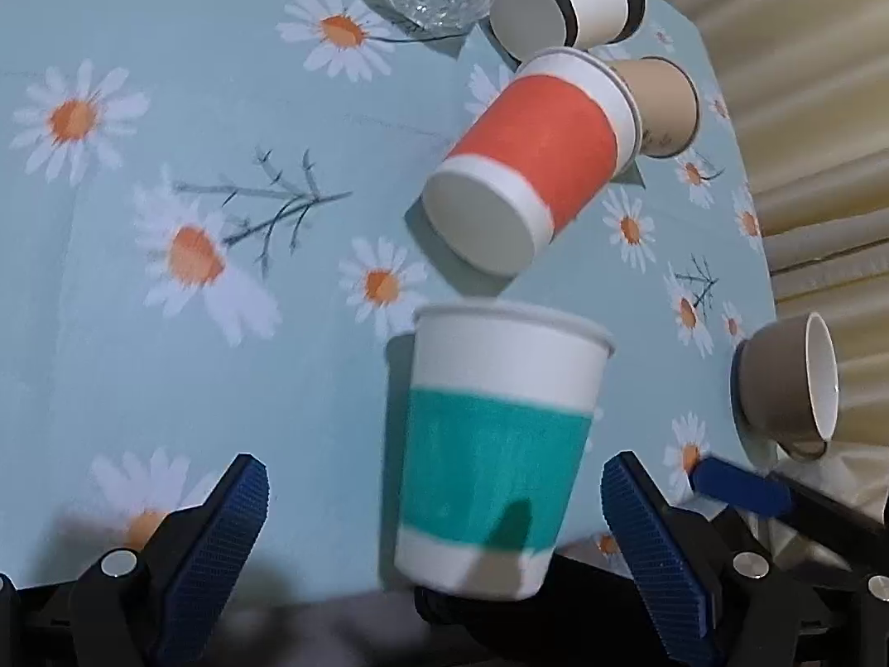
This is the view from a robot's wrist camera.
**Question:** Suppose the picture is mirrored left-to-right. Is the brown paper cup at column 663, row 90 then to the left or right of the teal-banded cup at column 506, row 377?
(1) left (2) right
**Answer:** 1

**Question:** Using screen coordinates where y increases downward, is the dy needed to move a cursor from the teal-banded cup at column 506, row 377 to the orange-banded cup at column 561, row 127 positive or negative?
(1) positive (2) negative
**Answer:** 2

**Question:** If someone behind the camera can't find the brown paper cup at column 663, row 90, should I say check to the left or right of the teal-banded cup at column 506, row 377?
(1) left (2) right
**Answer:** 2

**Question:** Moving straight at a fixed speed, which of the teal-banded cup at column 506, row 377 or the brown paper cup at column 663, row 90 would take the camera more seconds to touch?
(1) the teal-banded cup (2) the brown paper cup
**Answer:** 2

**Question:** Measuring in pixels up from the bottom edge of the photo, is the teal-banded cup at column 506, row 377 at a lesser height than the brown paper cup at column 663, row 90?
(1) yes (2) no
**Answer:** 1

